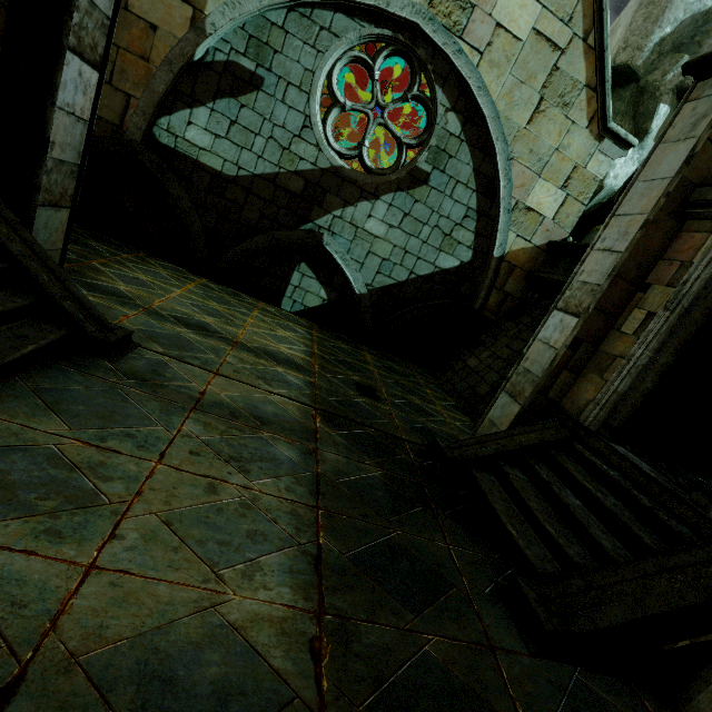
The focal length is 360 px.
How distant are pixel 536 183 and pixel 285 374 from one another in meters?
7.92

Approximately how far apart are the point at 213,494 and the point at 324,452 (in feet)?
4.86

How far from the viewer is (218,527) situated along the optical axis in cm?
261

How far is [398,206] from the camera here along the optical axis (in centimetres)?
871

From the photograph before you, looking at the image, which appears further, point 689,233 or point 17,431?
point 689,233

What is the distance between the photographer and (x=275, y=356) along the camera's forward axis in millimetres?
6078

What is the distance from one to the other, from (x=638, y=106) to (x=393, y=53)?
10606mm

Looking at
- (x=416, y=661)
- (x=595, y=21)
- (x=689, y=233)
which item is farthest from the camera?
(x=595, y=21)

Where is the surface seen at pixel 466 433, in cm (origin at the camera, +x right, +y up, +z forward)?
(213, -149, 684)

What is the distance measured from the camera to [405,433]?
18.3 feet

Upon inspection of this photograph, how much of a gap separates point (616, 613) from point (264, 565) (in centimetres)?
299

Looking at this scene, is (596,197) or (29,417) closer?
(29,417)

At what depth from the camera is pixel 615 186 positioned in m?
13.5

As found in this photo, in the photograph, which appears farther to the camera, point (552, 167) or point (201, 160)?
point (552, 167)

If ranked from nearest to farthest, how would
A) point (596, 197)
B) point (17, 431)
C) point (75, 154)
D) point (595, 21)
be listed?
point (17, 431), point (75, 154), point (595, 21), point (596, 197)

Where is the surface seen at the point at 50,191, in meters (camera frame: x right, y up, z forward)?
(-3.62, 1.94, 4.22)

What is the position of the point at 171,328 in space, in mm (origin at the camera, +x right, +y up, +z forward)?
(-2731, 404, 5281)

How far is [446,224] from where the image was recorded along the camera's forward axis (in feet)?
29.5

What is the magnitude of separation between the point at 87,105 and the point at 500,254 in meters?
8.63

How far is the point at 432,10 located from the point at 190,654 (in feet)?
34.9

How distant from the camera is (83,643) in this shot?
5.64ft

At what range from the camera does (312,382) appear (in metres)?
5.80

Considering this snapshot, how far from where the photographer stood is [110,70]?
7.15 metres
